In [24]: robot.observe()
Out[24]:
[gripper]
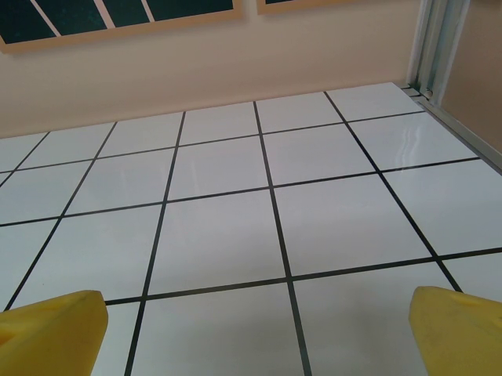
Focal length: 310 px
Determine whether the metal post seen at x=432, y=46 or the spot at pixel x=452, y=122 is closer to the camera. spot at pixel x=452, y=122
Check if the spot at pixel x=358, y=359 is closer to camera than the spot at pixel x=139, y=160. Yes
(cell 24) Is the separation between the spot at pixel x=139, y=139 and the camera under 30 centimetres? No
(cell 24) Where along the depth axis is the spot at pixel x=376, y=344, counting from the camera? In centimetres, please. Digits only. 17.0
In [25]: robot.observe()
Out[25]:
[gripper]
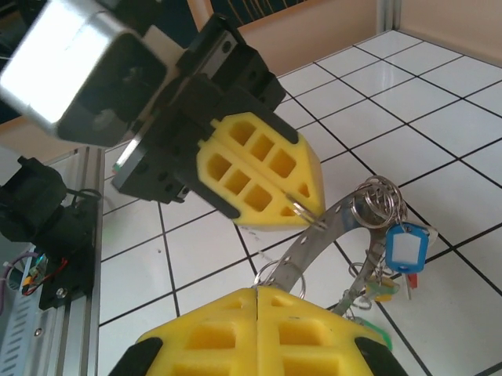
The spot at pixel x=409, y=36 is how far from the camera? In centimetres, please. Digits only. 66.0
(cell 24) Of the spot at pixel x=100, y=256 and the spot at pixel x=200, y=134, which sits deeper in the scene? spot at pixel x=200, y=134
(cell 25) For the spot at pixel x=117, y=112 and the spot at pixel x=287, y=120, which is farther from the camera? spot at pixel x=287, y=120
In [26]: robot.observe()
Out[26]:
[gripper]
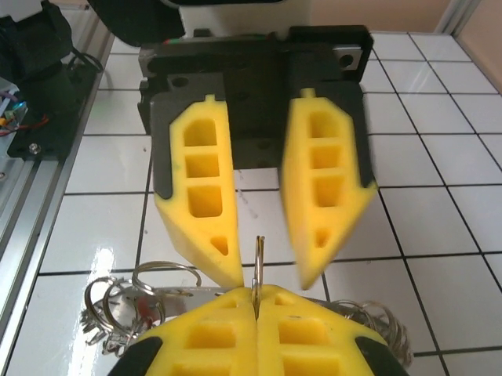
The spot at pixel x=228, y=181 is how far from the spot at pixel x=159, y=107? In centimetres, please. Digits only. 3.7
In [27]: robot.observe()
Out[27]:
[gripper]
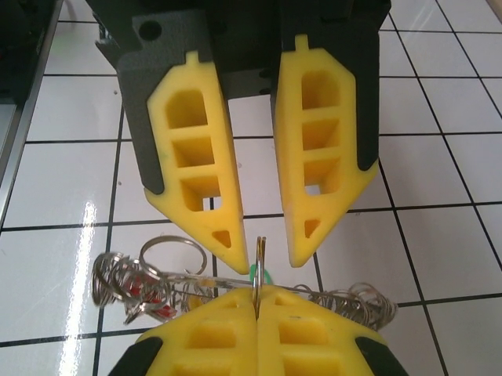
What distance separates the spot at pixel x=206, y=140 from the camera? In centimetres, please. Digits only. 8.9
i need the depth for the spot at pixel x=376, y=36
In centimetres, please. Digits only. 8.3
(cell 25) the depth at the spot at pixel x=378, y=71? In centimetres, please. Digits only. 59.5
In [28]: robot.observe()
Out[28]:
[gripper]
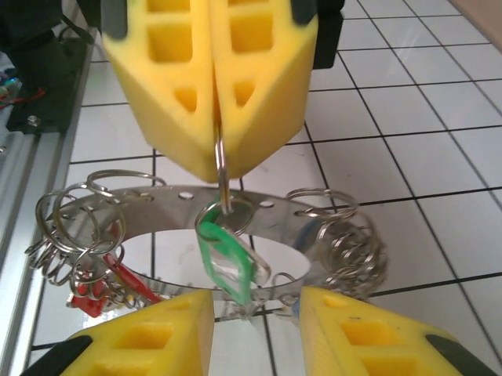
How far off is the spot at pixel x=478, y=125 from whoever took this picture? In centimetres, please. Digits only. 43.8
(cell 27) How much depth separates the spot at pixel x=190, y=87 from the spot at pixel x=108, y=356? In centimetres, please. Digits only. 16.9
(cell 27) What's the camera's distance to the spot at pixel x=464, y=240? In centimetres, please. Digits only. 33.3
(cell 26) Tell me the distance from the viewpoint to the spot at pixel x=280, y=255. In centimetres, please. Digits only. 34.6
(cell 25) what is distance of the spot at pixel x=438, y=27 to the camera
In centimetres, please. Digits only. 63.8
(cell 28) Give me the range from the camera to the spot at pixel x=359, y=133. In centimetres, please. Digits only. 41.7
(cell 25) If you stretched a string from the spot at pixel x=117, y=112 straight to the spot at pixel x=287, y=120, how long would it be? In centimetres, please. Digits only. 48.0
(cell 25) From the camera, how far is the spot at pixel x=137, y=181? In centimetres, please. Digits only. 15.6
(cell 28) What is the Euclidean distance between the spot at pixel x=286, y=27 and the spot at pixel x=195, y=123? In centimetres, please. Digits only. 3.1
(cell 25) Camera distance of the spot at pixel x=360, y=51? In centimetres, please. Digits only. 66.7
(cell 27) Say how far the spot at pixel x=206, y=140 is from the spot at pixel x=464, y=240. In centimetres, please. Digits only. 35.2
